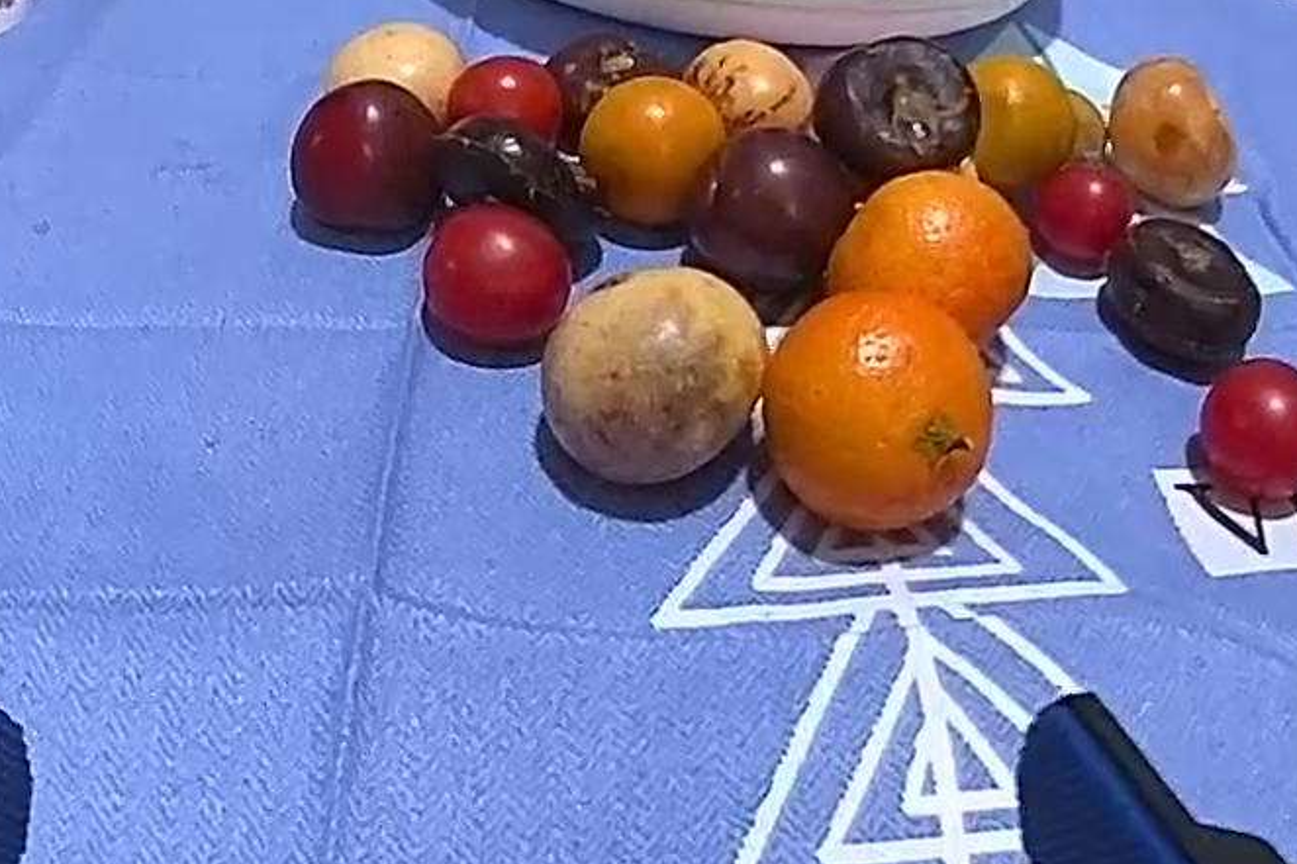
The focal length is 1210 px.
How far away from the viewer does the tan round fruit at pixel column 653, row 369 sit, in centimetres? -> around 22.3 centimetres
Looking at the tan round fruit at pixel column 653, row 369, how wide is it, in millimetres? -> around 42 millimetres
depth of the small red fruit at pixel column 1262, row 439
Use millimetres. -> around 225 millimetres
